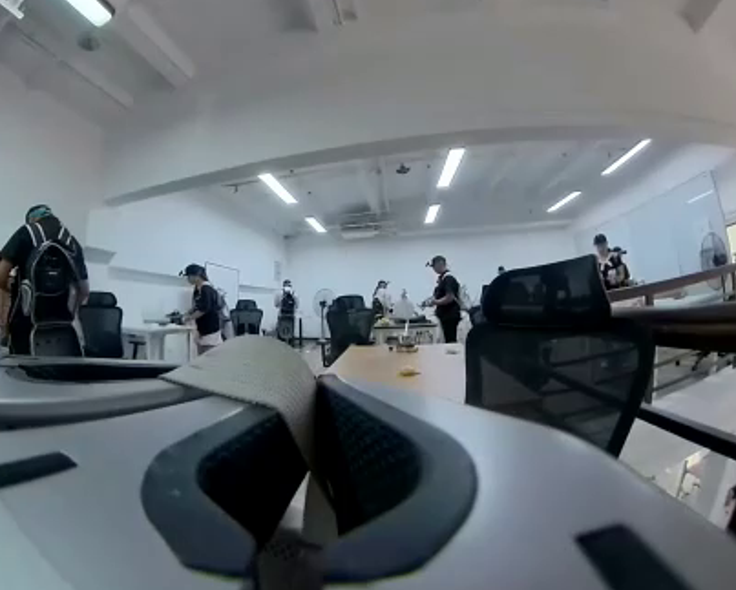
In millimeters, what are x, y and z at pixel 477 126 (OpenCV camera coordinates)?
(789, -1097, 1642)

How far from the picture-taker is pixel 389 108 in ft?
5.57

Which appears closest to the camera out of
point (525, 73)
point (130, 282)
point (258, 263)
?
point (525, 73)

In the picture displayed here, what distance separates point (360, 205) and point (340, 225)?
25.27 inches

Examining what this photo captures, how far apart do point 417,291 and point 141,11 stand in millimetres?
6074

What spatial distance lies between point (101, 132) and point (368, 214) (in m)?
4.96

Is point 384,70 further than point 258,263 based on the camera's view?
No

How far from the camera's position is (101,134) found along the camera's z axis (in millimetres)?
1913

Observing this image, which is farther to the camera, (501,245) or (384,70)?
(501,245)

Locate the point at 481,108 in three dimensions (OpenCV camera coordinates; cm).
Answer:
(84.6, -124.8, 163.7)

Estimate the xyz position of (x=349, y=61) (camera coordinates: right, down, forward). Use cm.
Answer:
(-7.3, -183.5, 171.7)

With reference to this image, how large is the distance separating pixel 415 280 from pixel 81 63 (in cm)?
632.1

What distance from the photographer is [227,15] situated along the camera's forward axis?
4.692ft

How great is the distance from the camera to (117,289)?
8.188ft

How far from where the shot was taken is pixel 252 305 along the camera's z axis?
4.11m

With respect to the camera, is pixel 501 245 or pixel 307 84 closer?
pixel 307 84

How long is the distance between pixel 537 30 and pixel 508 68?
64.8cm

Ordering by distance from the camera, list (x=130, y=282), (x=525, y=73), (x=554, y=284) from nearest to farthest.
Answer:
(x=554, y=284) < (x=525, y=73) < (x=130, y=282)

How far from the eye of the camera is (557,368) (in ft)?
2.17

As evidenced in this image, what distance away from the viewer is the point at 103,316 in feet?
7.00

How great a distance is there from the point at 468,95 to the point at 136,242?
384.7 cm

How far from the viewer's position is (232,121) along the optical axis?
5.986 feet

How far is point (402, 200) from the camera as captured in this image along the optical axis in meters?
5.74
